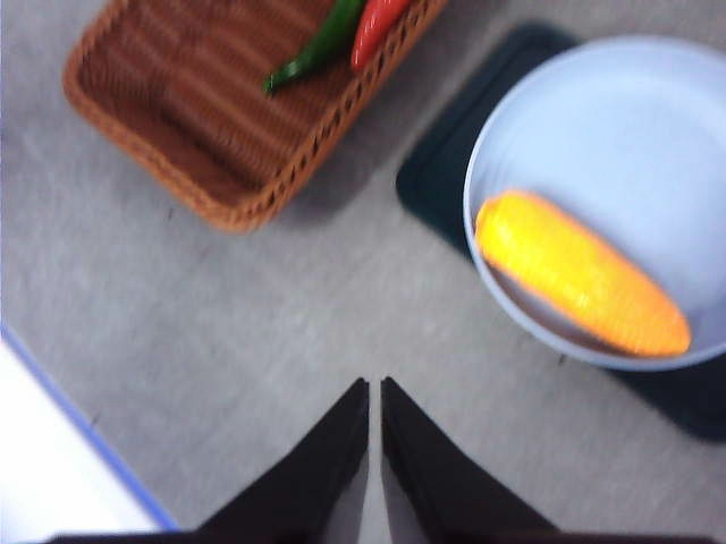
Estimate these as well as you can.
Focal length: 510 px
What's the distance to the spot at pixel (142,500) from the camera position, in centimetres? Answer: 35.7
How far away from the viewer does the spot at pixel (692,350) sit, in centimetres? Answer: 29.3
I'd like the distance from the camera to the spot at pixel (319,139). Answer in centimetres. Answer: 31.9
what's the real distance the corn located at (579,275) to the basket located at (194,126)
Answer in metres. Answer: 0.295
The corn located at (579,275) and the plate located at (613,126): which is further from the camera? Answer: plate
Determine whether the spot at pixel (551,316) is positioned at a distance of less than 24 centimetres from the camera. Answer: No.
